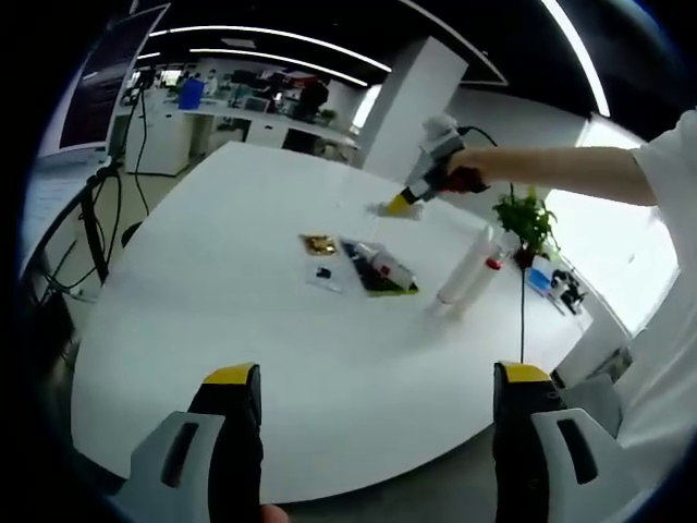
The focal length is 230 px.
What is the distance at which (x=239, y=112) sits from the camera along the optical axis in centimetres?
185.2

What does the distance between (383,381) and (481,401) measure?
0.160 m

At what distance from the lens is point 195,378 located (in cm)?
15.3

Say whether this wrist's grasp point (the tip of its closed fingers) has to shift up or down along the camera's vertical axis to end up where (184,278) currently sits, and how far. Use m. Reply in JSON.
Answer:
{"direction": "up", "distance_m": 0.037}

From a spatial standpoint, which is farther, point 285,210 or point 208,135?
point 208,135

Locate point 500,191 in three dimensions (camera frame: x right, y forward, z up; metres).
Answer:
(1.568, 2.361, 0.931)

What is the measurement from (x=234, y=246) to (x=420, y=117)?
2906mm

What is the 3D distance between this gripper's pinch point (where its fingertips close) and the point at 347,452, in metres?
0.129

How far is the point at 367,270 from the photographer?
1.347ft

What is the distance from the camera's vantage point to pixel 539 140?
186.1 centimetres

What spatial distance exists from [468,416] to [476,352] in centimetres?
13.6

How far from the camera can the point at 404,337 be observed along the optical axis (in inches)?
12.66

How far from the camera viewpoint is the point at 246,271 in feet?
0.959

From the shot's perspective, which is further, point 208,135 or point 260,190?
point 208,135

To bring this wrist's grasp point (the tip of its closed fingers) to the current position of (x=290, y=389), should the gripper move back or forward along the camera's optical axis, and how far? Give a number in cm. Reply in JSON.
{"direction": "forward", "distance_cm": 7.2}

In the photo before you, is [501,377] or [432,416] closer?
[501,377]

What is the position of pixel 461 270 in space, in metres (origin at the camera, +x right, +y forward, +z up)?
(0.143, 0.346, -0.004)

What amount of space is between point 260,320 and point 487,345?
0.383m

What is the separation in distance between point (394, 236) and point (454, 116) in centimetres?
347.0

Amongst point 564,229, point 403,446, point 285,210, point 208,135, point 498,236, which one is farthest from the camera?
point 208,135

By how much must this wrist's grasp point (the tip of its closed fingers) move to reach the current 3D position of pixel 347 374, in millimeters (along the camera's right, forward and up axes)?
(-23, 114, -68)

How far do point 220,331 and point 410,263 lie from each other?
1.326 feet

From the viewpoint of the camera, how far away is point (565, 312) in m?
0.817

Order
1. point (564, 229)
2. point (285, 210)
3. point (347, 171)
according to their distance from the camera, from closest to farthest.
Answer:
point (285, 210), point (347, 171), point (564, 229)

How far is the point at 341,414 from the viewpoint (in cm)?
19.6

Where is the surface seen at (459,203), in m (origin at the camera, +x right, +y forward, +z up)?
(1.193, 2.870, 0.878)

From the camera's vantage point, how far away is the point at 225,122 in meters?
3.585
